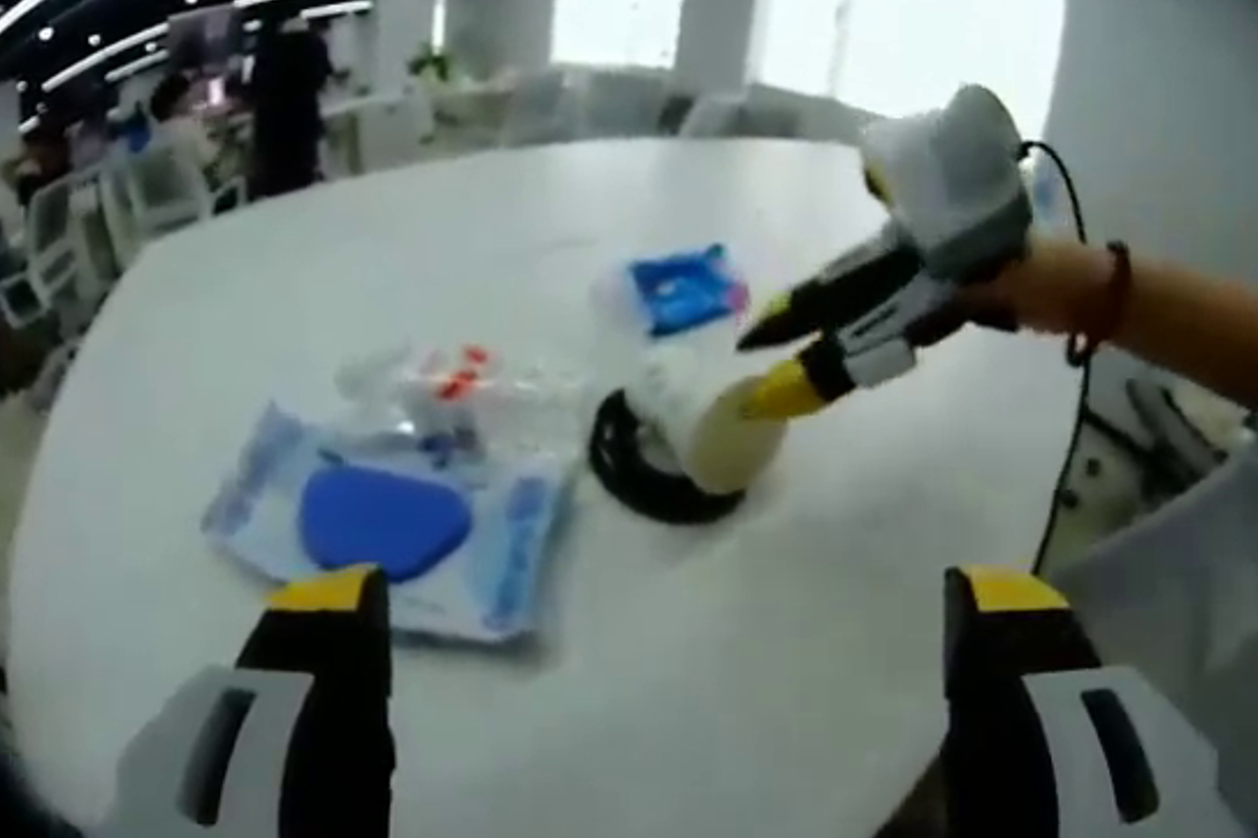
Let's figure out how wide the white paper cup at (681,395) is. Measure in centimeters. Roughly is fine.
around 5 centimeters
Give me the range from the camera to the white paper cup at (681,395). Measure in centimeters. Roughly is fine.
around 26 centimeters
